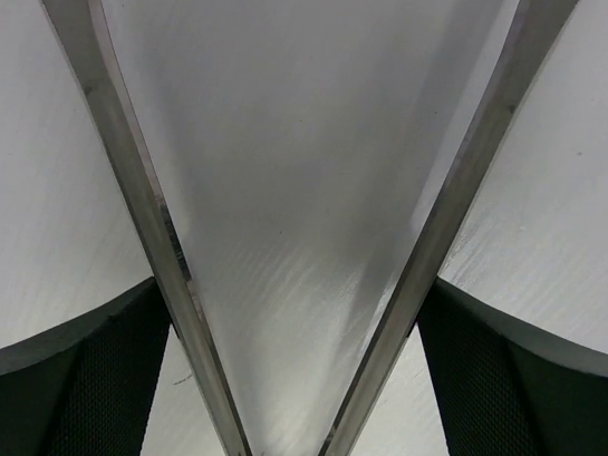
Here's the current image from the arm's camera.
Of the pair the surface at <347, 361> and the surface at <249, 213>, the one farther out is the surface at <347, 361>.
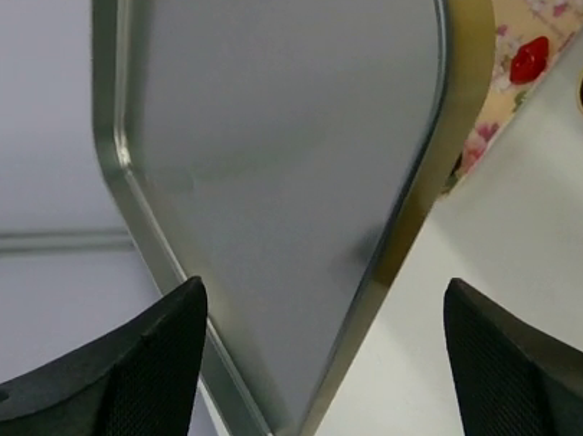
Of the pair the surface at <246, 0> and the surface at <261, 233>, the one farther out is the surface at <261, 233>.
